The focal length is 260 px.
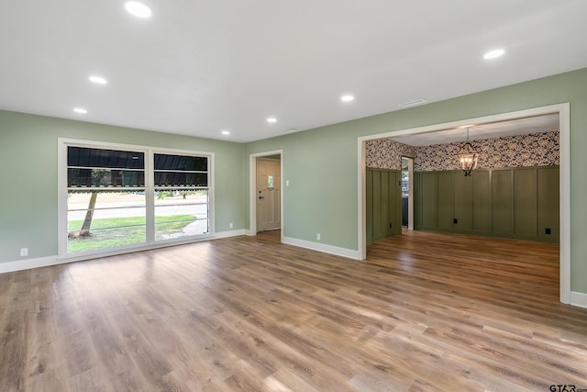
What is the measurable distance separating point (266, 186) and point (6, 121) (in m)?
5.42

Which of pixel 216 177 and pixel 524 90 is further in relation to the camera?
pixel 216 177

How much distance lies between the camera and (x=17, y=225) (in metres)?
4.24

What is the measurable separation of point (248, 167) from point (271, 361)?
5728 mm

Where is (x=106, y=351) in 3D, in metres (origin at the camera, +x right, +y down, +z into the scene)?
(-1.51, 1.26, 2.11)

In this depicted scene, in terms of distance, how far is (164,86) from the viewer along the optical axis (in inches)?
127

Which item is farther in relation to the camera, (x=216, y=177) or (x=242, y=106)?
(x=216, y=177)

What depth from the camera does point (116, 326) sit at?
8.17ft

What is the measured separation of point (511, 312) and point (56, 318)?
184 inches

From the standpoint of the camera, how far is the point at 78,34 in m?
2.13

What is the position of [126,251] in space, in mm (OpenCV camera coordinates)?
(-3427, 1127, 5328)

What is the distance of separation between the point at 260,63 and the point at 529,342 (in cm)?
349

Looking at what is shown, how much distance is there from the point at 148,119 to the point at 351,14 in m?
4.22

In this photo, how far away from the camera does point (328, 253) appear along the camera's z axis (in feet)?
17.1

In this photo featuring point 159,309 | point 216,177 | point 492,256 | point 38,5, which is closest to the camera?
point 38,5

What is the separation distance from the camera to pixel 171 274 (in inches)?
156

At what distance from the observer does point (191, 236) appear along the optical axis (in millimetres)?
6324

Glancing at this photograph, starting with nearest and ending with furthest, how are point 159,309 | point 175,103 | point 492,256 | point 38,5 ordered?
point 38,5
point 159,309
point 175,103
point 492,256

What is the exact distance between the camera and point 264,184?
7.90 meters

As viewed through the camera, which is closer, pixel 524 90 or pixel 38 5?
pixel 38 5

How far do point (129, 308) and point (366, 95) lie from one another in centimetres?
390

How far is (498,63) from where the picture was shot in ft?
8.79

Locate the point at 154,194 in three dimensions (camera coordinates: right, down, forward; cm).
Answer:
(-306, -4, 573)
